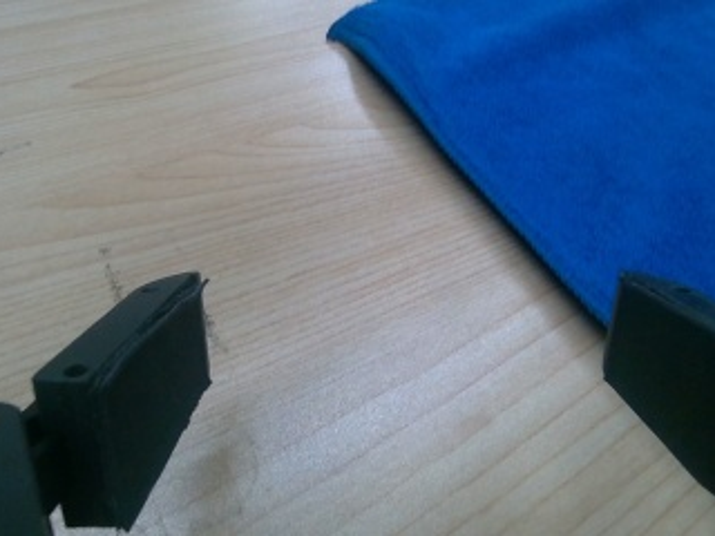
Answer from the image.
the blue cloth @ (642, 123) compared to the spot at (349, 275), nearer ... spot at (349, 275)
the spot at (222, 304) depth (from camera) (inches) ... 5.6
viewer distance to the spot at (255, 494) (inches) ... 4.5
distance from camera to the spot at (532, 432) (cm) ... 13.2
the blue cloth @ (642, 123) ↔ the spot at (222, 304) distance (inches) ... 7.5
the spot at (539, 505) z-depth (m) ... 0.122
